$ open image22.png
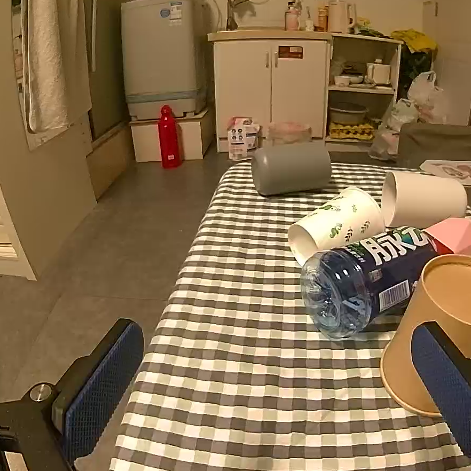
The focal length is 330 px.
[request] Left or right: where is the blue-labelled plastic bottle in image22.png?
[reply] right
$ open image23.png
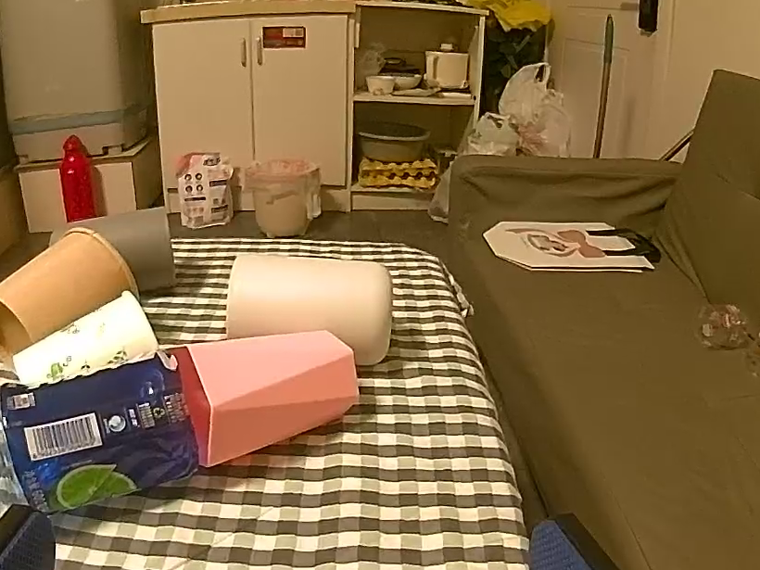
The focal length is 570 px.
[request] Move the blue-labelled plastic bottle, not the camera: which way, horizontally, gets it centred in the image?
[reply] right
